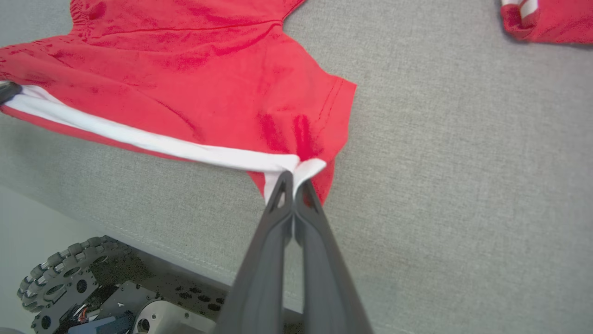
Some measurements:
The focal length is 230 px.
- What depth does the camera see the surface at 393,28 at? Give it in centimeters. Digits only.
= 21.0
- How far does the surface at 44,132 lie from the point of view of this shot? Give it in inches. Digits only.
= 9.3
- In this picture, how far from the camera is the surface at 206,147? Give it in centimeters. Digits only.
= 19.4
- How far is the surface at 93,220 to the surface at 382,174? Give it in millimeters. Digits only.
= 267
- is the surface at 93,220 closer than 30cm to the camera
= yep
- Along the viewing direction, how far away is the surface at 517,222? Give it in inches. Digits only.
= 6.5
